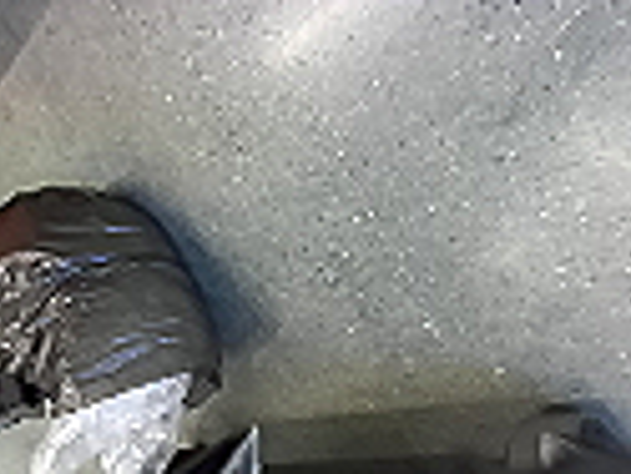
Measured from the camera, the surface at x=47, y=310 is 490 millimetres away.
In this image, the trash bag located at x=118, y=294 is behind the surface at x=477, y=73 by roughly 171 millimetres.
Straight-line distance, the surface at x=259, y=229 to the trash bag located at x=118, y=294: 169 millimetres.
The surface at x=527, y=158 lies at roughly 340 millimetres from the camera.
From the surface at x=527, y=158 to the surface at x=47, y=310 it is 485 millimetres.
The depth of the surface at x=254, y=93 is 448 millimetres.
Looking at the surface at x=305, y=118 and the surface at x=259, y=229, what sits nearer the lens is the surface at x=305, y=118.
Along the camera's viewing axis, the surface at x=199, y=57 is 465 millimetres out.
